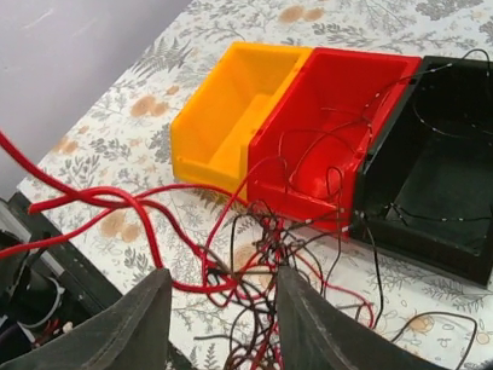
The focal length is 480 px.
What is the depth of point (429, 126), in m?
0.467
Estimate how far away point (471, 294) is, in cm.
38.6
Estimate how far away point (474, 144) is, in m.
0.451
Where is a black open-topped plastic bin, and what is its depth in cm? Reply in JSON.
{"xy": [442, 173], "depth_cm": 45.0}
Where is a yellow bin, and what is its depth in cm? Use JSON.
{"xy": [215, 127], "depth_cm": 59.5}
